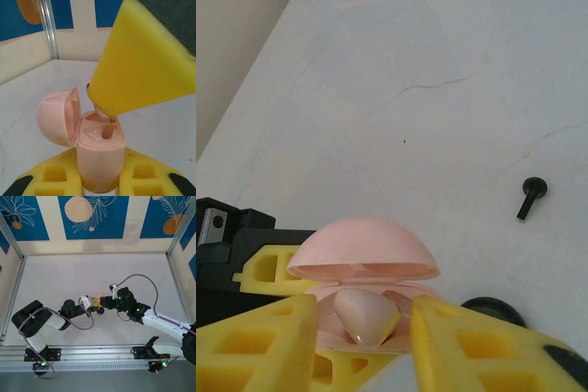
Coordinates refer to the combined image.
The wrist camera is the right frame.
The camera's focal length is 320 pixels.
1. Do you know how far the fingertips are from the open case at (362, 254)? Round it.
2 cm
